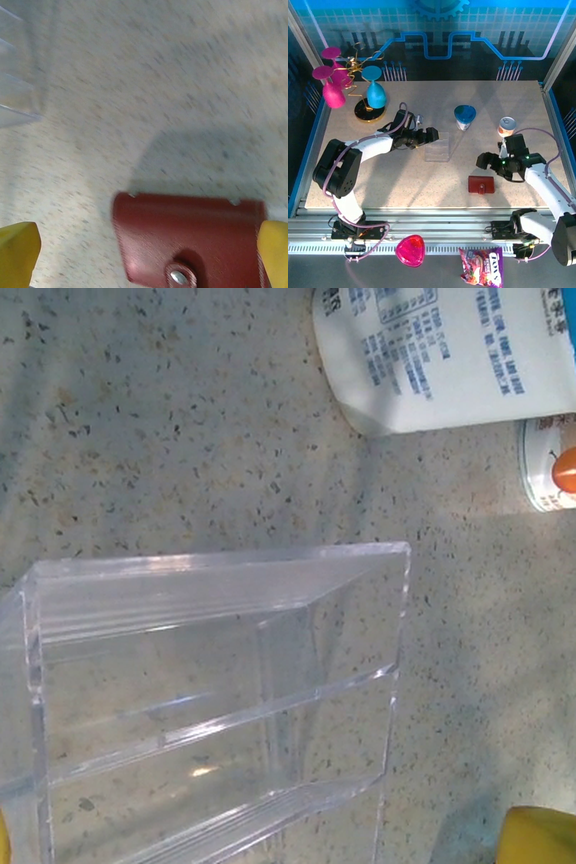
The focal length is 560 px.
Question: how much to nudge the hand left or right for the white tub at (458,360)
Answer: Estimate: 6.5 centimeters to the right.

Question: How far is the white tub at (458,360) displaced vertically from the end effector's aim, in the end effector frame?
Answer: Target offset 7.0 centimeters up.

Question: What's the distance to the white tub at (458,360) from the camera position?
Answer: Around 17.7 centimeters.

